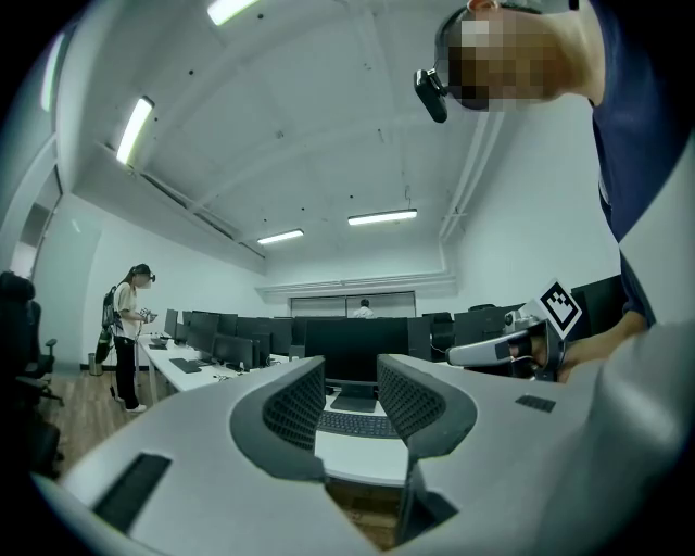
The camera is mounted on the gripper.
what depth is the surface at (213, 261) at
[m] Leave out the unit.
3.24
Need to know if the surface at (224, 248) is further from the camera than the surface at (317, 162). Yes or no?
Yes.
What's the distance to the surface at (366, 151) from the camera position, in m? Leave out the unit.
2.05
